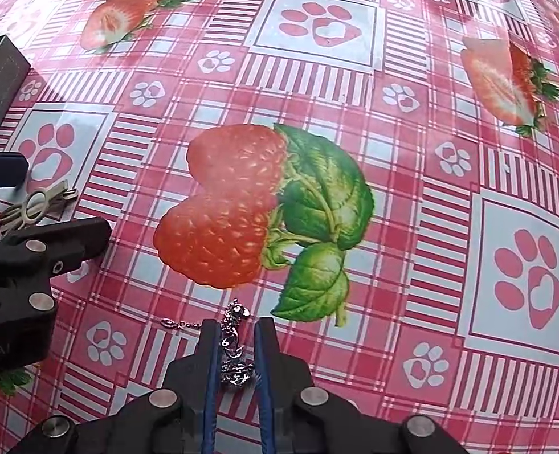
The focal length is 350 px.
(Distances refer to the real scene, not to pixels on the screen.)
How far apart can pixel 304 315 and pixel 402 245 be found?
0.050 metres

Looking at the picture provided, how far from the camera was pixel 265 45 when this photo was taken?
178mm

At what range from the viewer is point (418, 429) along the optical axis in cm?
6.4

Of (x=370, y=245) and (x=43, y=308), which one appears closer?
(x=43, y=308)

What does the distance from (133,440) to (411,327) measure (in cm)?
10.9

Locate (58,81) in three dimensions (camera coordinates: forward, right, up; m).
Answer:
(0.178, -0.138, 0.097)

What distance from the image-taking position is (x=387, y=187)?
0.486 ft

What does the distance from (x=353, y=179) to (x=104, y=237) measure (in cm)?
11.0

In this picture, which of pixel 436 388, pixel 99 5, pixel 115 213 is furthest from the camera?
pixel 99 5

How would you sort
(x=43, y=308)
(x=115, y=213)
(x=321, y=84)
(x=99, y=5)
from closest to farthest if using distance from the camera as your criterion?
(x=43, y=308) → (x=115, y=213) → (x=321, y=84) → (x=99, y=5)

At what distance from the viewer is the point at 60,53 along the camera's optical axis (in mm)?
188

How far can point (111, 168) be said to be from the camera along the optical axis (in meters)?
0.154

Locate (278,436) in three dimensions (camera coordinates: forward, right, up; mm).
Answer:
(66, 1, -45)

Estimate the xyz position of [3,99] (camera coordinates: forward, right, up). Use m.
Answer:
(0.166, -0.177, 0.088)

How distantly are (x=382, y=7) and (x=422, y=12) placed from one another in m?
0.030

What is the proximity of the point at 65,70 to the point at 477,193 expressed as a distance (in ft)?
0.817

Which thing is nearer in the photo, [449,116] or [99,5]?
[449,116]

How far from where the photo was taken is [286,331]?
0.129 metres

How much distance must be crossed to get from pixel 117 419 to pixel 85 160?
0.449 feet

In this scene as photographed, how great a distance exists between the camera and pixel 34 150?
0.160m

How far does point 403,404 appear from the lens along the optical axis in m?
0.119

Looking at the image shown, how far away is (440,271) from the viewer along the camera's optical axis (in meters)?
0.136
